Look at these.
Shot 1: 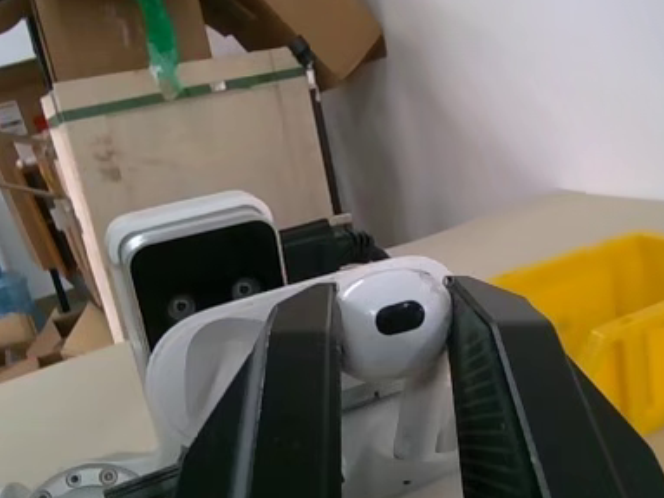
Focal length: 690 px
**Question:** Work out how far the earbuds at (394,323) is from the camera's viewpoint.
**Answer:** The range from the camera to the earbuds at (394,323) is 3.7 in.

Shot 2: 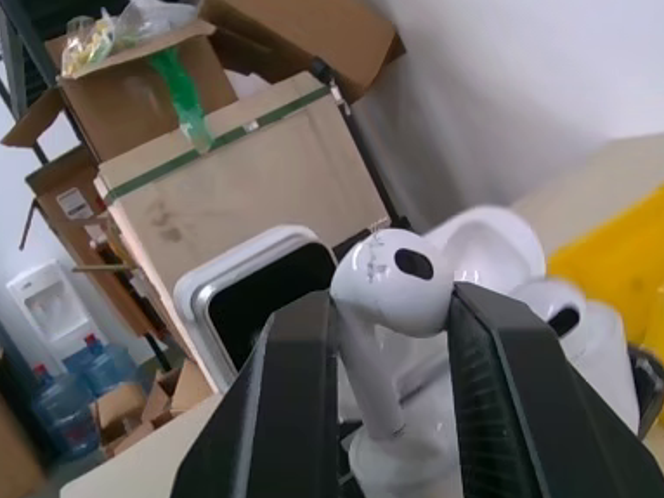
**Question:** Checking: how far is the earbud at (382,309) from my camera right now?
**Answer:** The earbud at (382,309) sits 3.8 in from the camera.

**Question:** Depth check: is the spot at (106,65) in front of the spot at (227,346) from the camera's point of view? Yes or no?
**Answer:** no

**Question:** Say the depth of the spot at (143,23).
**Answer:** The estimated depth of the spot at (143,23) from the camera is 42.4 in.

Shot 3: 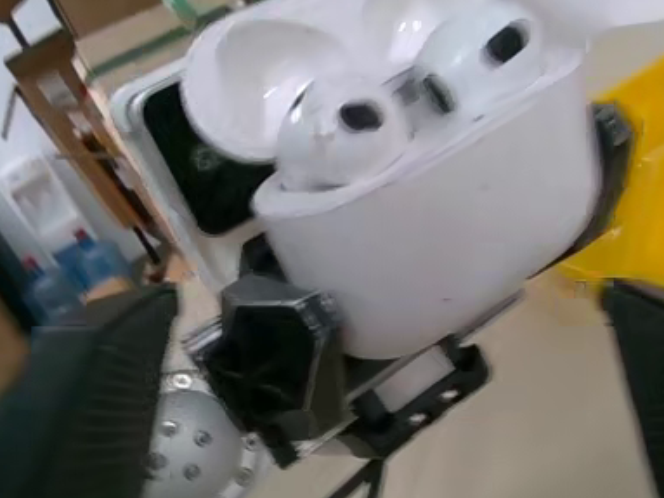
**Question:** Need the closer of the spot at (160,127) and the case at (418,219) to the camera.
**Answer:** Between the spot at (160,127) and the case at (418,219), the one more in the foreground is the case at (418,219).

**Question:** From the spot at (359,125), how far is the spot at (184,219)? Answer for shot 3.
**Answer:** The distance separating the spot at (359,125) and the spot at (184,219) is roughly 3.8 in.

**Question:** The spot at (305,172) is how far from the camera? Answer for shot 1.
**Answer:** From where the picture was taken, the spot at (305,172) is about 47.7 in away.

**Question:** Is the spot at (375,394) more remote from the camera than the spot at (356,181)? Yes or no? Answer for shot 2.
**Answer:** no

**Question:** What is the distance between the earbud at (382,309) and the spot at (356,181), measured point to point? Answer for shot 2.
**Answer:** The distance from the earbud at (382,309) to the spot at (356,181) is 44.7 in.

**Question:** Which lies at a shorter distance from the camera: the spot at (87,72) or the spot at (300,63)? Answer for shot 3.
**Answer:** Looking at the spot at (87,72) and the spot at (300,63), the camera sits closer to the spot at (300,63).

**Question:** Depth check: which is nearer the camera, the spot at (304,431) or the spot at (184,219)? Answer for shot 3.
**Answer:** Comparing how far the spot at (304,431) and the spot at (184,219) are from the camera, the nearer is the spot at (304,431).

